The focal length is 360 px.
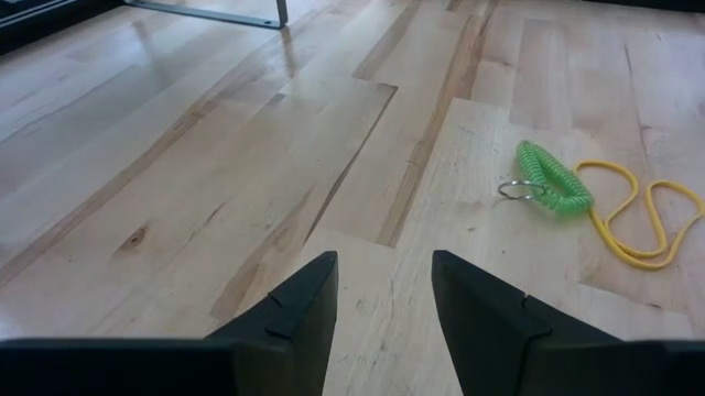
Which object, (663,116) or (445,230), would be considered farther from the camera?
(663,116)

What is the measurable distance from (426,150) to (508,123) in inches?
2.70

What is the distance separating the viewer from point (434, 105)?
268 mm

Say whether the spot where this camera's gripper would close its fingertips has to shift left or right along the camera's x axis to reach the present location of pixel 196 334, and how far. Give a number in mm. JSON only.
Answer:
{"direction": "left", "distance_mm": 76}

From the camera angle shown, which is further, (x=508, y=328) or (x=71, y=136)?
(x=71, y=136)

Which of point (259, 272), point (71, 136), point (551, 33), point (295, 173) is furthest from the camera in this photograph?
point (551, 33)

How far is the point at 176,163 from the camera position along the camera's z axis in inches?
8.73

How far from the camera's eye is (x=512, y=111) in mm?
262

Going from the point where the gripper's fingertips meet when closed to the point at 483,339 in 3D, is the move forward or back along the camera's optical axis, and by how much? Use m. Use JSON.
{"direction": "back", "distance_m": 0.035}

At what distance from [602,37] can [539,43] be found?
68 mm

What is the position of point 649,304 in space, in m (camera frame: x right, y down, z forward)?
(0.129, 0.045, 0.155)

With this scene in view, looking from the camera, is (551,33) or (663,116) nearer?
(663,116)

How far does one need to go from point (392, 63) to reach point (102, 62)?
259 mm

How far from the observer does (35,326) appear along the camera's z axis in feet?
0.491

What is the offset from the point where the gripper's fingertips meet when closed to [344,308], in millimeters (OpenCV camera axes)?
(-15, 27, 46)

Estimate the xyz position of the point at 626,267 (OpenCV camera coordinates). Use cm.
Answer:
(12.9, 3.1, 16.9)

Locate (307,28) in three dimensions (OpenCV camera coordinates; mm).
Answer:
(-49, -180, 366)

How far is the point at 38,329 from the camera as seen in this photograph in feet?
0.487

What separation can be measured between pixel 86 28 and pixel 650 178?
0.511m

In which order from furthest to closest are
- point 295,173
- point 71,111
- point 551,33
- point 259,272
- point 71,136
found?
point 551,33 → point 71,111 → point 71,136 → point 295,173 → point 259,272

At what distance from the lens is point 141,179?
0.694ft

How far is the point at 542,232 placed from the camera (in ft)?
0.604

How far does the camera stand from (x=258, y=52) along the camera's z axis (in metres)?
0.328

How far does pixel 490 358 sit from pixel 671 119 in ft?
0.937

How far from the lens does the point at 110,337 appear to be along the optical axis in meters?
0.146

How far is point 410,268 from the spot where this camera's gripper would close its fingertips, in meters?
0.063

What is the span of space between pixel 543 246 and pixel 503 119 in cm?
11.3
